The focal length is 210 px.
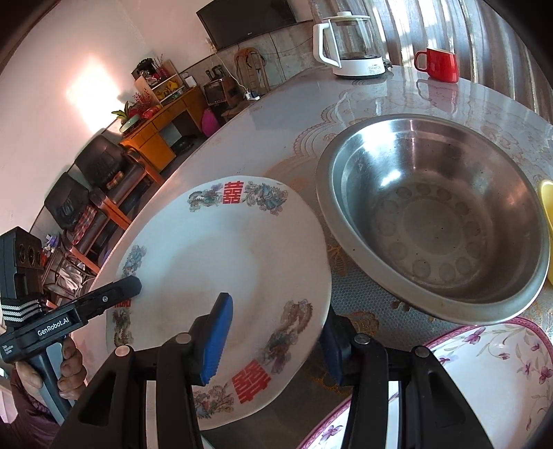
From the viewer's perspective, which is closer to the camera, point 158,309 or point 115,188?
point 158,309

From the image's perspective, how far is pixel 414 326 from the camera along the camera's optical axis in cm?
10.5

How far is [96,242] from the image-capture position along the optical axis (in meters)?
2.010

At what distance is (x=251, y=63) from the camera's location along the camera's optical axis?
1.557m

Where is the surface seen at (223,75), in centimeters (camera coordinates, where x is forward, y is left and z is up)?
(183.3, 53.4, 187.4)

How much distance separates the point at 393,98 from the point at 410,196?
0.262 meters

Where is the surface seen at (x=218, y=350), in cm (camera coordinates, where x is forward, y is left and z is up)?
(8.5, 2.4, -4.9)

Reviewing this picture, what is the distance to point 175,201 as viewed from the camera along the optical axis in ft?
0.703

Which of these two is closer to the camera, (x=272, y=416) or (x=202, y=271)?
(x=272, y=416)

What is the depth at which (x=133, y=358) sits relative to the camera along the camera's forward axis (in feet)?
0.207

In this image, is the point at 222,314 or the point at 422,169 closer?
the point at 222,314

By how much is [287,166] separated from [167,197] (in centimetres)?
19.4

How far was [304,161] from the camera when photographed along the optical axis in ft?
0.757

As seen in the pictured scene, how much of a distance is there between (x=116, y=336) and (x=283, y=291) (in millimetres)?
154

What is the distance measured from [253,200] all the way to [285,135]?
15.9 centimetres

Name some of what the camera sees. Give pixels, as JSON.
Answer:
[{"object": "kettle", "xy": [352, 45]}]

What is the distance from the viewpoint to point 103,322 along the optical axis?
0.205m

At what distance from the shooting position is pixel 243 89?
1.848 m
